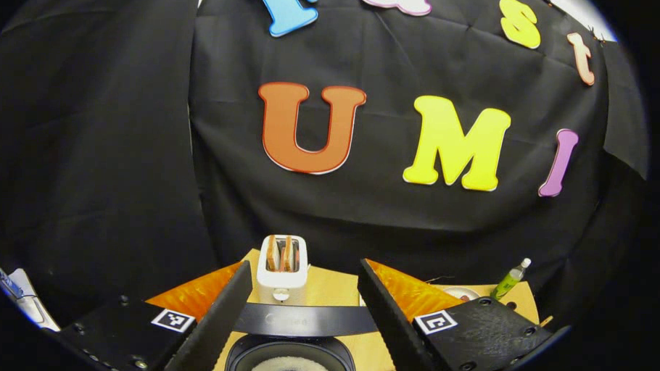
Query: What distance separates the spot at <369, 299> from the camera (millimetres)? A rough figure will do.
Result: 125 millimeters.
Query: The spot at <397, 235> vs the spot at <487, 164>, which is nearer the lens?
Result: The spot at <487, 164>.
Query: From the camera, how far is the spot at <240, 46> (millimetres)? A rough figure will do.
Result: 587 millimeters.
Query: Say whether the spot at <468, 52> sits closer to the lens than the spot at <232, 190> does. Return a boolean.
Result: True
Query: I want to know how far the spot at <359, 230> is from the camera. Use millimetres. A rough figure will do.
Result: 744 millimeters.
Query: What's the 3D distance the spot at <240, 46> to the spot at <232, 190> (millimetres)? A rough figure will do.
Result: 574 millimeters.
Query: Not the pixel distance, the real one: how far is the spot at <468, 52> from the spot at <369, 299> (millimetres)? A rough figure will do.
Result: 730 millimeters.
